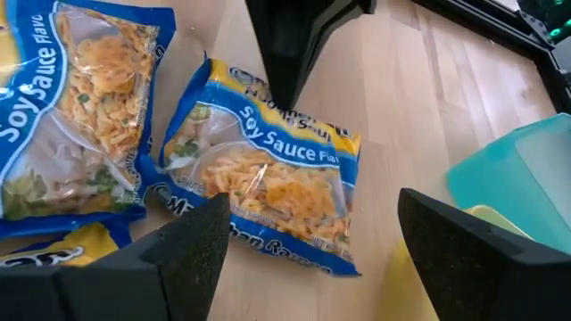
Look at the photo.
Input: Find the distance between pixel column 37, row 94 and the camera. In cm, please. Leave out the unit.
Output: 12.9
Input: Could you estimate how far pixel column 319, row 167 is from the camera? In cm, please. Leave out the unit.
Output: 17.3
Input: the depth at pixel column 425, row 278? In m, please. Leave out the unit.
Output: 0.088
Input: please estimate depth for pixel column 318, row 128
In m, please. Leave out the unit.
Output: 0.184
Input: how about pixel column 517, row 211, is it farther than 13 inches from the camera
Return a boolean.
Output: false
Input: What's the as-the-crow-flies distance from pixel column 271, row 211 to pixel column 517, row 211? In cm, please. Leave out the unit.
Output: 18.2
